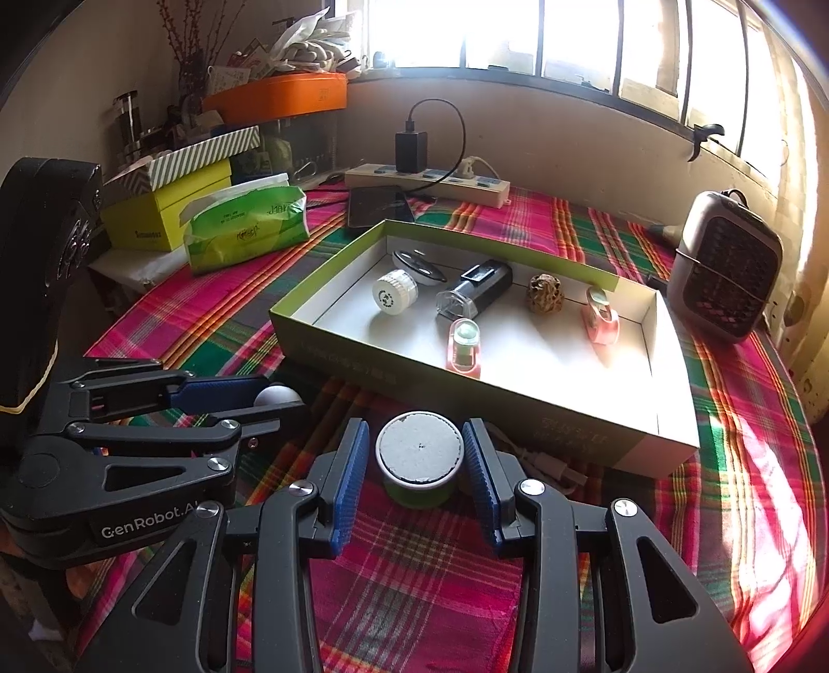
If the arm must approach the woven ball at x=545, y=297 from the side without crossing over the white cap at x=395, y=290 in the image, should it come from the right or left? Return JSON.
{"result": "right"}
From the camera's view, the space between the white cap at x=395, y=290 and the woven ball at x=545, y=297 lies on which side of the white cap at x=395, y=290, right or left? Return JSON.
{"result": "right"}
